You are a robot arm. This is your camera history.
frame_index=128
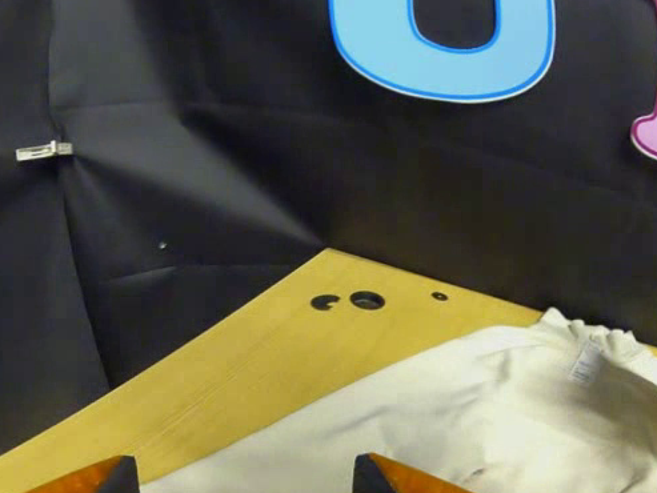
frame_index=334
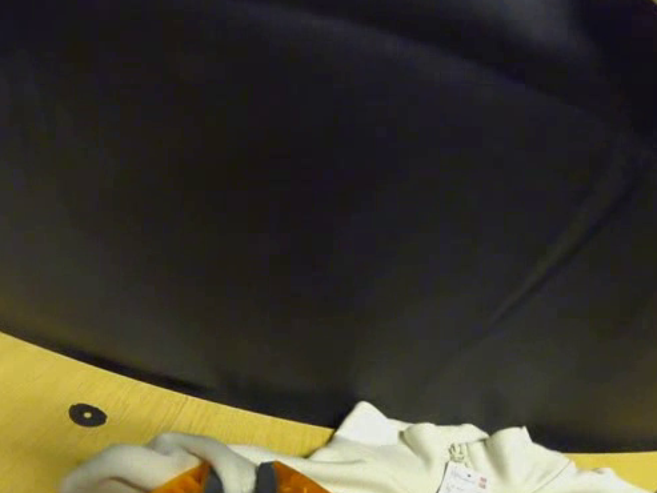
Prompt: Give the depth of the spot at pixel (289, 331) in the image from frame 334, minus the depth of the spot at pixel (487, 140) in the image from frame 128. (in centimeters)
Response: -29.1 cm

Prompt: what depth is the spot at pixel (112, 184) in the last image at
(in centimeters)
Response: around 18.2 cm

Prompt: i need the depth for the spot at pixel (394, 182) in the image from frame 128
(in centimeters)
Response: around 62.7 cm

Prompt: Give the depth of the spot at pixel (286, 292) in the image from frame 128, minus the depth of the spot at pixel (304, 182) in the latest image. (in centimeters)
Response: 45.7 cm

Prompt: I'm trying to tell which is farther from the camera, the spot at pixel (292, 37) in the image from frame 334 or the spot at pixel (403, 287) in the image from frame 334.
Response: the spot at pixel (403, 287) in the image from frame 334

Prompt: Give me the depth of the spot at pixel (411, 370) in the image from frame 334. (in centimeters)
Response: around 24.7 cm

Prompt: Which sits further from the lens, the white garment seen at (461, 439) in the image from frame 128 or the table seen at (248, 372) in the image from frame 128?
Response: the table

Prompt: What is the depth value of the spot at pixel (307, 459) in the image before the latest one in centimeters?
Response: around 33.9 cm

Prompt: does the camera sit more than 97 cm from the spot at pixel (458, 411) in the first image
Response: no

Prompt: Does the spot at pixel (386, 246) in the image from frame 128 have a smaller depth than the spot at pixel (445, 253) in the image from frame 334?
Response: no

